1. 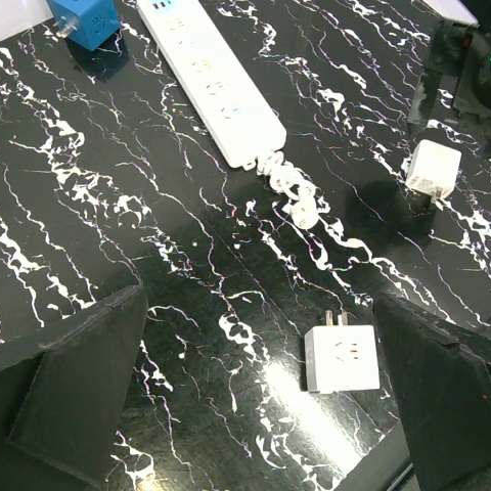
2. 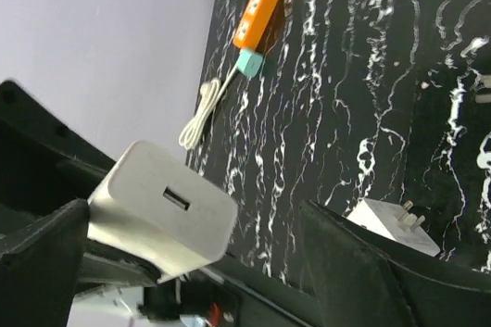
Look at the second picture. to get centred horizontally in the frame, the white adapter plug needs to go right.
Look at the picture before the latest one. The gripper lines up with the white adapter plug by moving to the right.
